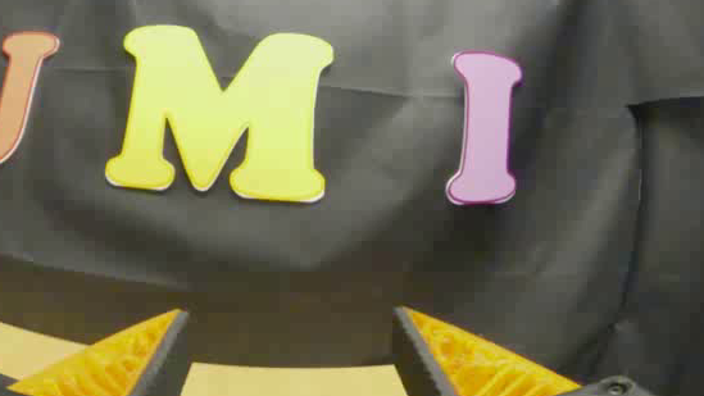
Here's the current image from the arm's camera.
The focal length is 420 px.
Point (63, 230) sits 24 in from the camera.
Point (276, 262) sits 28 in from the camera.
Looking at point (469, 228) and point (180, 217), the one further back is point (469, 228).
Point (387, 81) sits 28 in from the camera.
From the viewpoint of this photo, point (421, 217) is 30 in away.
